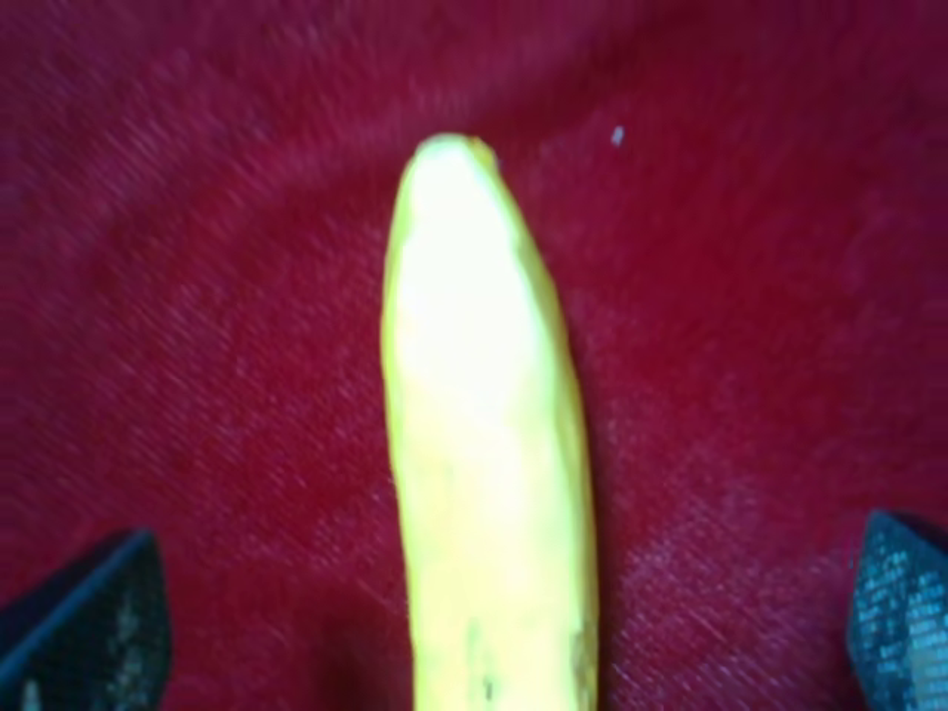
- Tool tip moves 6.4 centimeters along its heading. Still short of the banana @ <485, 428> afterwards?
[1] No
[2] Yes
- [1] No
